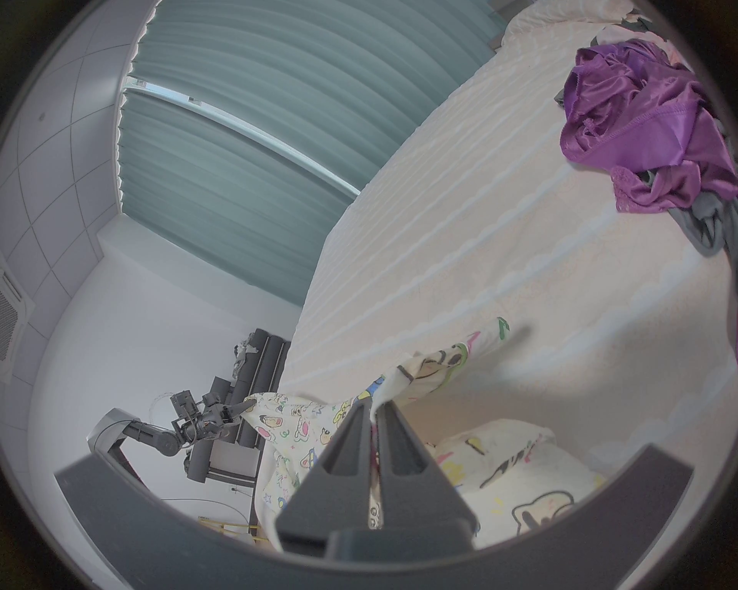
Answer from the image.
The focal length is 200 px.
Query: For the surface at 496,233 and the surface at 235,314, which is farther from the camera?
Result: surface at 235,314
Query: Let me know the depth of the surface at 353,359. Use cm. Just the number.
Result: 32.7
Query: camera to the surface at 424,254 distance pls
Use cm. Just the number.
Result: 29.3
